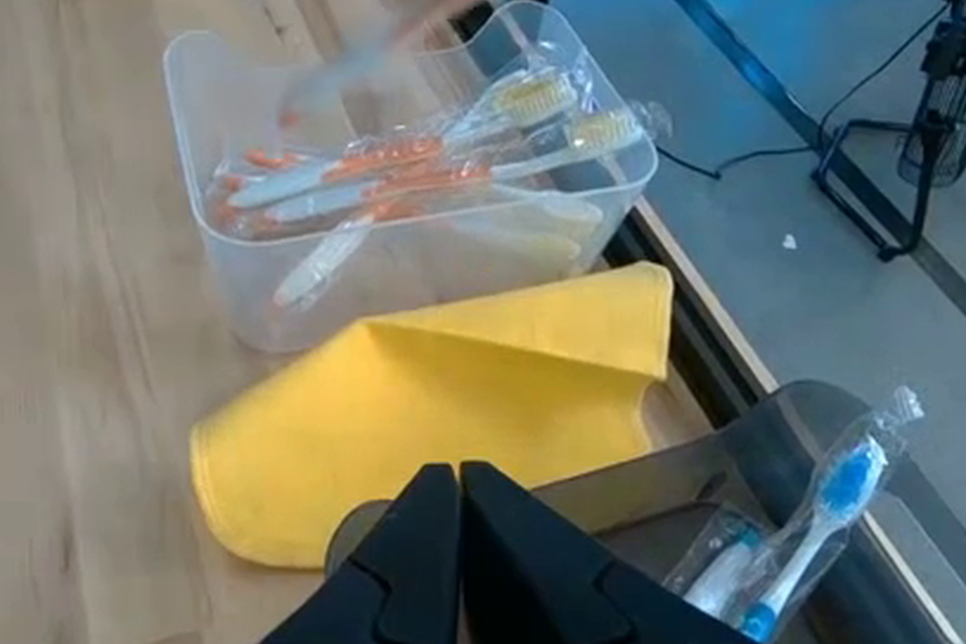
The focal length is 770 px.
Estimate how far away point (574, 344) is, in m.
0.320
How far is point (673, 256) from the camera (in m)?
0.387
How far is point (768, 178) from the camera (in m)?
1.837
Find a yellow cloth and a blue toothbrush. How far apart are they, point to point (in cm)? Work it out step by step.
Yellow cloth: at (503, 380), depth ≈ 32.8 cm
Blue toothbrush: at (848, 486), depth ≈ 24.4 cm
Offset in the image plane ≈ 10.4 cm
Depth offset = 32.8 - 24.4 = 8.4 cm
Straight-line distance = sqrt(offset in the image plane^2 + depth offset^2) = sqrt(10.4^2 + 8.4^2) = 13.4 cm
